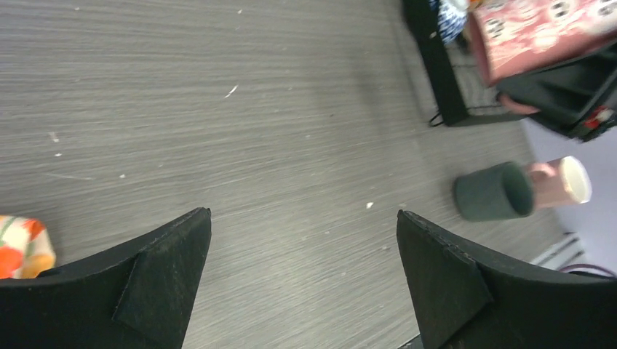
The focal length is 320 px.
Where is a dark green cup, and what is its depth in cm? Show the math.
Pixel: (493, 190)
Opposite edges: (490, 168), (497, 220)
Size in pixels = sqrt((497 - 490)^2 + (220 - 168)^2) = 52 px
Physical size ≈ 8.2 cm
Distance = focal length * physical size / size in pixels = 320 * 8.2 / 52 = 50.5 cm
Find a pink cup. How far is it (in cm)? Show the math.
Pixel: (559, 178)
Opposite edges: (555, 159), (564, 204)
Size in pixels = sqrt((564 - 555)^2 + (204 - 159)^2) = 46 px
Physical size ≈ 7.7 cm
Distance = focal length * physical size / size in pixels = 320 * 7.7 / 46 = 53.6 cm
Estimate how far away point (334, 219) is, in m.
0.413
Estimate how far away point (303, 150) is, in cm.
41.7
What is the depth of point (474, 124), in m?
0.575
